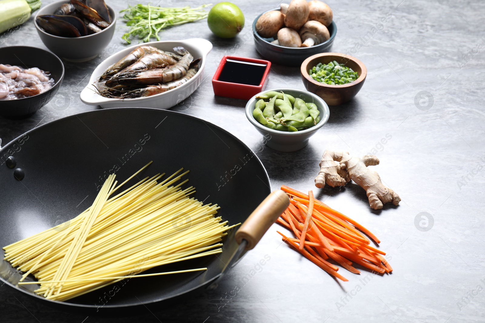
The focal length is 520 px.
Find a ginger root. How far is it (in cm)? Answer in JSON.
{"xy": [356, 175], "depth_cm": 66.0}
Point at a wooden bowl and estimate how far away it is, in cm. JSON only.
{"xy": [333, 90], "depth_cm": 76.5}
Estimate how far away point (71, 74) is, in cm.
85.9
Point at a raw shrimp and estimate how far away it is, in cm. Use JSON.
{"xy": [156, 74], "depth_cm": 76.8}
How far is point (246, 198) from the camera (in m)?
0.595
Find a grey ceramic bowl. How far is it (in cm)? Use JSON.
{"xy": [289, 136], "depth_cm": 68.5}
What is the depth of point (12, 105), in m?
0.719
